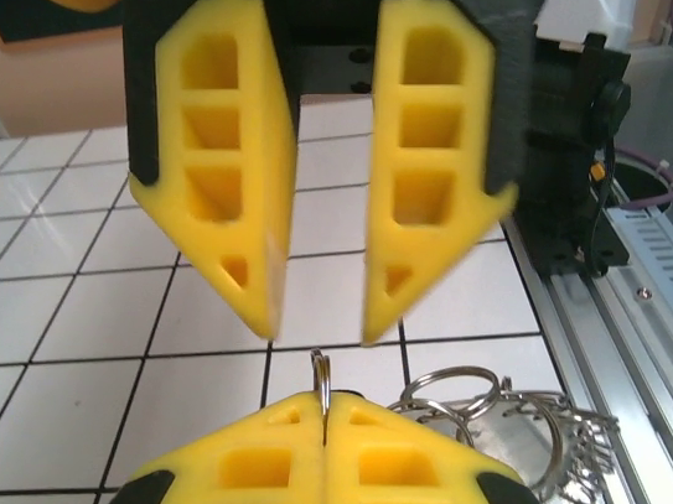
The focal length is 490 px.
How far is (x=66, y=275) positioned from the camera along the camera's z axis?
0.460 meters

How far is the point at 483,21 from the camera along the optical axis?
84mm

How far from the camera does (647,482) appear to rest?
0.280 m

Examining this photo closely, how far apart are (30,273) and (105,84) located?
1.208 feet

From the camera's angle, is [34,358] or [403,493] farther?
[34,358]

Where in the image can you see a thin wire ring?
(321, 375)

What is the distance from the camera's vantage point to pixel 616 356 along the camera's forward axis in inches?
13.29

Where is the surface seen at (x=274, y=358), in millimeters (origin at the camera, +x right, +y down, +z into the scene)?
(-46, 79, 366)

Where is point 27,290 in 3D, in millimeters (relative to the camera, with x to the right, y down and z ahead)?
(-291, 36, 450)

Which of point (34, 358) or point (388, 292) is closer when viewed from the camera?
point (388, 292)

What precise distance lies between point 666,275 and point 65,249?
540 millimetres

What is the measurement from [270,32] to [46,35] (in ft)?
2.449

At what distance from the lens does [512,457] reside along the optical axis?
293 mm

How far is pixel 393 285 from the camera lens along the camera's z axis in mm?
92

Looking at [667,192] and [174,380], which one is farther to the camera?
[667,192]

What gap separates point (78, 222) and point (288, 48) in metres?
0.482

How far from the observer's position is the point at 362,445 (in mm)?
73

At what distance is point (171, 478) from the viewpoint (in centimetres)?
6.3
